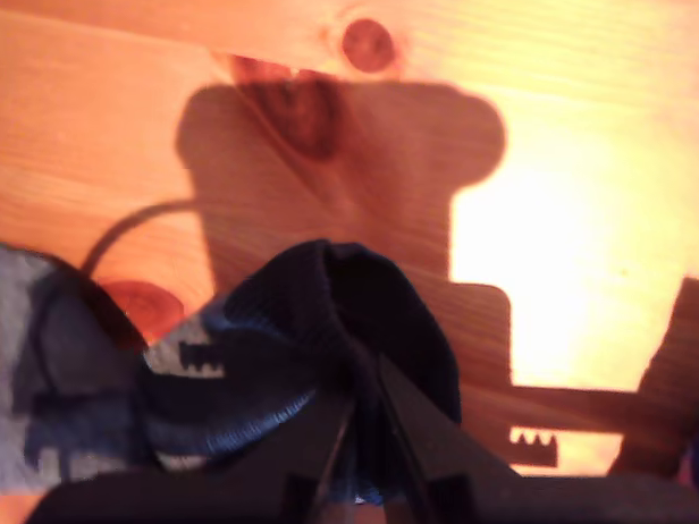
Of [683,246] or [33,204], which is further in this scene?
[33,204]

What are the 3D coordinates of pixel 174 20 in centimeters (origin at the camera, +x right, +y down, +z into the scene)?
(-5.1, -7.0, 15.2)

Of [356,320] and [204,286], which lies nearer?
[356,320]

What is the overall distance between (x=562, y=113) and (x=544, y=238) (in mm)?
33

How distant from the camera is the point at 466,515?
5.4 cm

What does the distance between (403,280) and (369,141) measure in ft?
0.14

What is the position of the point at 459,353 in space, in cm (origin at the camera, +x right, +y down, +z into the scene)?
(3.1, 2.6, 14.6)

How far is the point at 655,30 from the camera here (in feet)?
0.43

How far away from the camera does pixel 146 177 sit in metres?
0.16

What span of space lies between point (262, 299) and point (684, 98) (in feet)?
0.39

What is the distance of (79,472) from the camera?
0.490ft

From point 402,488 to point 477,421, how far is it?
0.206ft

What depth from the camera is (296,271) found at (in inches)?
4.92

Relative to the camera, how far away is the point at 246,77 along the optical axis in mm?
149

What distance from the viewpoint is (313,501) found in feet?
0.23

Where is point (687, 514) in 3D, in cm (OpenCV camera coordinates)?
(3.4, 2.6, 5.2)

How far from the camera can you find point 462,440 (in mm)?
88

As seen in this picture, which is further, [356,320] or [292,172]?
[292,172]

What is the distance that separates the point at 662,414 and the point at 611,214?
0.06 m

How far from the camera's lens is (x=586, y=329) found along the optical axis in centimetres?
14.0
